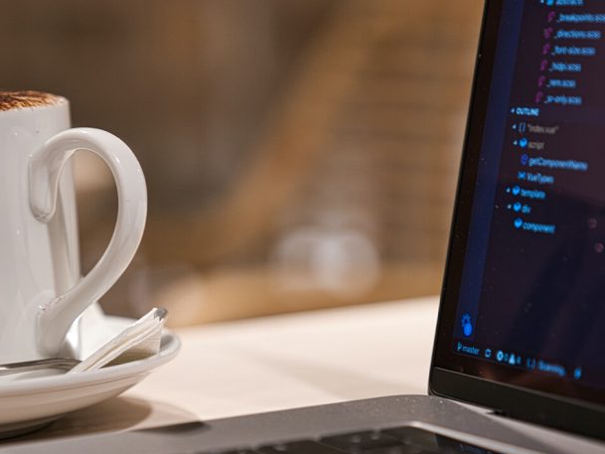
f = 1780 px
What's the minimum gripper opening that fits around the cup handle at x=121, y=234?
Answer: approximately 3.6 centimetres
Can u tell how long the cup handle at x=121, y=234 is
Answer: approximately 7.3 centimetres
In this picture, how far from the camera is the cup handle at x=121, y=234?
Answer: approximately 57.4 centimetres
